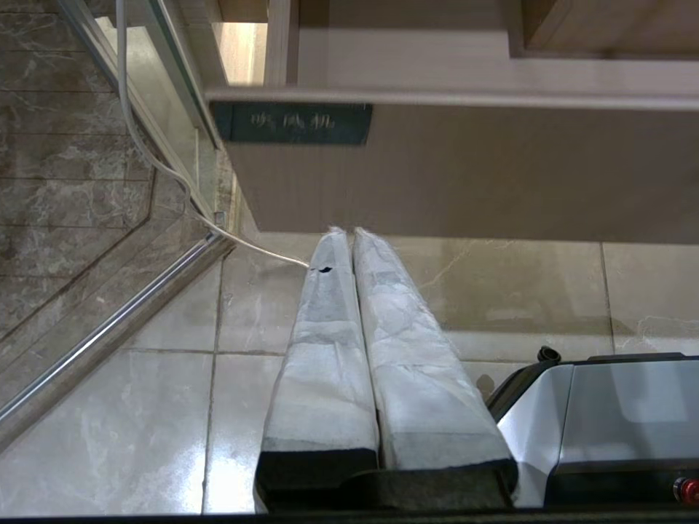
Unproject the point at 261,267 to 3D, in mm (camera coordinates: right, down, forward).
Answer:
(-130, 8, 685)

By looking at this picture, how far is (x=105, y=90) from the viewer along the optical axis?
2.354 ft

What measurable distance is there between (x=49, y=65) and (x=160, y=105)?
43.8cm

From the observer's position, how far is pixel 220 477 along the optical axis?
0.602 metres

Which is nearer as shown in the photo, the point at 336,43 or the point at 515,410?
the point at 515,410

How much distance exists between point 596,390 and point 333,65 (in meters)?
0.397

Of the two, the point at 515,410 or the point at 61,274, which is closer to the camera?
the point at 515,410

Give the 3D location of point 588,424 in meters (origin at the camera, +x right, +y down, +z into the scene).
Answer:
(0.213, 0.147, 0.446)

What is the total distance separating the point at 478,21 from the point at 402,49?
0.282 ft

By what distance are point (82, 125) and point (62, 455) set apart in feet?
1.576

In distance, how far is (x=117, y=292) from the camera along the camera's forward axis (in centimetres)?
63.1

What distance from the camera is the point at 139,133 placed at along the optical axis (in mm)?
389

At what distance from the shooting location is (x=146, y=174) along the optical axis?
68.8 cm

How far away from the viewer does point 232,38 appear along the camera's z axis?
588 mm

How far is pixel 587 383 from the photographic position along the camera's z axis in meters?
0.445

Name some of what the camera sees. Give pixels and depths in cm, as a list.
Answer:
- red button [686,490]: 44.4 cm

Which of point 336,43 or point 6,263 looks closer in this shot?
point 336,43

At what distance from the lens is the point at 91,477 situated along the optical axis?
588mm
